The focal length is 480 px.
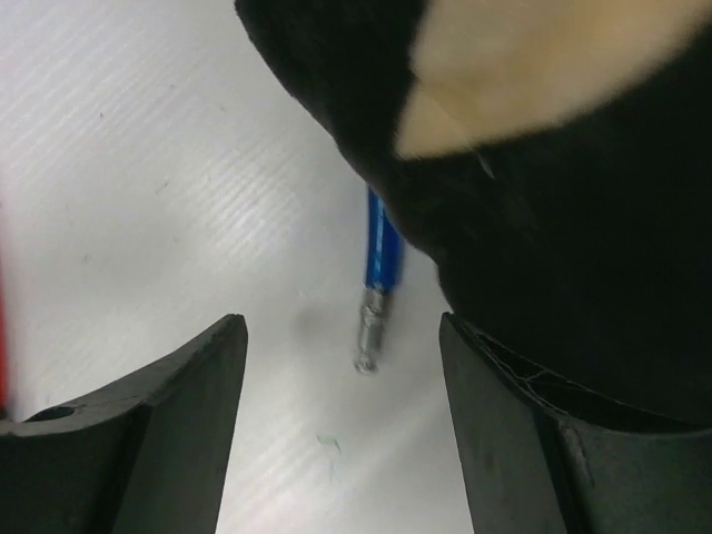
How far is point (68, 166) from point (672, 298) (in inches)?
8.29

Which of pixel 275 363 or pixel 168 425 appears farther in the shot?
pixel 275 363

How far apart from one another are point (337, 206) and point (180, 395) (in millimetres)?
115

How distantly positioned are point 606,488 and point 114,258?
0.191m

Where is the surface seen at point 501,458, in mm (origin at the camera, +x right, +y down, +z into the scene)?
(27, 36, 89)

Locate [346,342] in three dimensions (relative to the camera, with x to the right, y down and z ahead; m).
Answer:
(-0.004, 0.030, 0.192)

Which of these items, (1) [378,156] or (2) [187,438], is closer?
(2) [187,438]

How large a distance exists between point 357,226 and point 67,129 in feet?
0.408

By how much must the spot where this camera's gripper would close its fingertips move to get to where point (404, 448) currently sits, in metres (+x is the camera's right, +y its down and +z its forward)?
(0.023, 0.056, 0.043)

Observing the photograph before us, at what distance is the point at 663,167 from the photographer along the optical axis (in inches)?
3.42

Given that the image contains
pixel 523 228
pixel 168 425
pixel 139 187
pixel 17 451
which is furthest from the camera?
pixel 139 187

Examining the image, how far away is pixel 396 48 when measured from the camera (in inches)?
4.12

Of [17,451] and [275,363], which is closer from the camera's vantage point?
[17,451]

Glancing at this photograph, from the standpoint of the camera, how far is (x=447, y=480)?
19.3 centimetres

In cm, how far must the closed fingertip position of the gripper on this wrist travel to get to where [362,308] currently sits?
3.9

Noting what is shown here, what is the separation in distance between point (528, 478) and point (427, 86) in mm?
80

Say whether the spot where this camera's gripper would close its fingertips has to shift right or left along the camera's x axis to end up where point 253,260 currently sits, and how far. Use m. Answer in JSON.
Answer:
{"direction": "left", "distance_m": 0.037}

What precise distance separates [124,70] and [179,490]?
0.169m

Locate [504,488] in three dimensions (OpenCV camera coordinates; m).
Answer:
(0.027, 0.041, 0.088)

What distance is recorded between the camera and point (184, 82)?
0.189 meters

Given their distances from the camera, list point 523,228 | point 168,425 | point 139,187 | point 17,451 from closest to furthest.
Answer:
point 17,451 < point 168,425 < point 523,228 < point 139,187

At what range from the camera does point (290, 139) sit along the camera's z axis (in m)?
0.189

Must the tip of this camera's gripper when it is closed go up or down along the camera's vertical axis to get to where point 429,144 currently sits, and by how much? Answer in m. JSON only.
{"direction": "up", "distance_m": 0.047}

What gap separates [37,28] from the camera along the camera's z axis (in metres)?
0.191

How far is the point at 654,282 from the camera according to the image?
0.101 m

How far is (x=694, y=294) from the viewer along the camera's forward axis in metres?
0.098

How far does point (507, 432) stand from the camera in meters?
0.086
